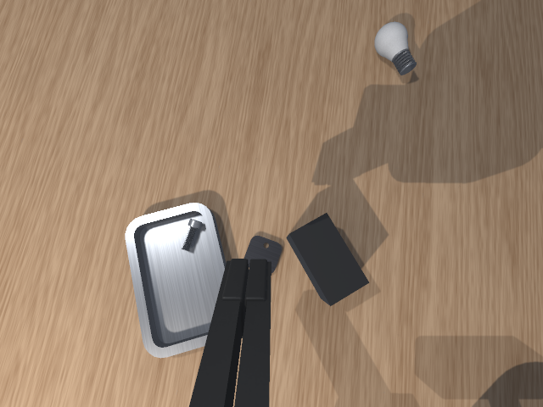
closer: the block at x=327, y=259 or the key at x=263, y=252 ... The block
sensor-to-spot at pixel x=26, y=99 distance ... 22.7 cm
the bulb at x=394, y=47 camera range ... 21.7 cm
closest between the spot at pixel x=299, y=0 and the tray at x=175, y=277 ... The tray at x=175, y=277
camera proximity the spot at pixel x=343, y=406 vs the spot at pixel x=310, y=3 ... The spot at pixel x=343, y=406
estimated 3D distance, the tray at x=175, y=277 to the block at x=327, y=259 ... 10.9 cm
